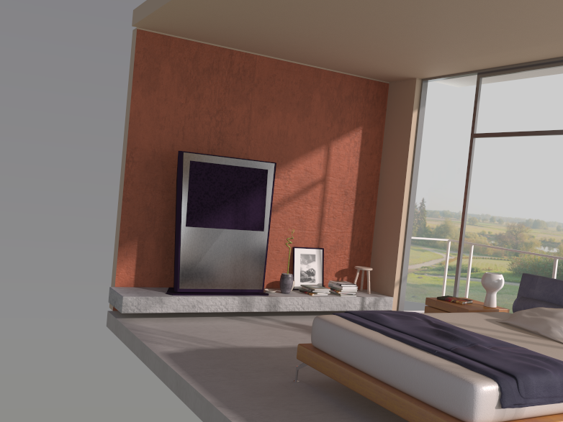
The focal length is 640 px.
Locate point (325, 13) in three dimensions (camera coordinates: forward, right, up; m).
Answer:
(5.78, 0.40, 1.78)

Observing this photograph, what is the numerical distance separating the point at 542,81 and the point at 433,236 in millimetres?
7168

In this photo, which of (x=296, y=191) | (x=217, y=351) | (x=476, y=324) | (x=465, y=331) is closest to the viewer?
(x=465, y=331)

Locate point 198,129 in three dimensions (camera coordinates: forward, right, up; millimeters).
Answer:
(7541, -971, 959)

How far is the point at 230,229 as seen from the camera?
24.1 feet

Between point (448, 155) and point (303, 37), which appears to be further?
point (448, 155)

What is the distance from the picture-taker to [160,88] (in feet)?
24.0

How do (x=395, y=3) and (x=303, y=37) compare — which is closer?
(x=395, y=3)

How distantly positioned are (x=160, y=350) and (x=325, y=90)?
4.15 meters

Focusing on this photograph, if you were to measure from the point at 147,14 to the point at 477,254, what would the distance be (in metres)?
20.3

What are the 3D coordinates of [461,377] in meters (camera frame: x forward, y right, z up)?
(3.64, 1.04, -0.97)

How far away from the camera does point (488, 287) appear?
20.6 ft

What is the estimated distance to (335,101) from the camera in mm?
8386

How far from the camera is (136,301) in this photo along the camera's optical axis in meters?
6.75

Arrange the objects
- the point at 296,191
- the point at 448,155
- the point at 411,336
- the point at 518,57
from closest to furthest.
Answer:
the point at 411,336, the point at 518,57, the point at 296,191, the point at 448,155

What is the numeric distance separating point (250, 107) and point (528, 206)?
62.1 feet

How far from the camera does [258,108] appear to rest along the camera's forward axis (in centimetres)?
788

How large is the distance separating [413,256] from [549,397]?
21442 millimetres

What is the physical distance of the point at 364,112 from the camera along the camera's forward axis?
28.3 feet

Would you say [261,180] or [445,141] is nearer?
[261,180]

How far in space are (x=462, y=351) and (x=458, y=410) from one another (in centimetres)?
56

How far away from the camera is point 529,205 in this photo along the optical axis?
24.0 meters

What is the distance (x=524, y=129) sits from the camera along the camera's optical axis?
24.0 metres
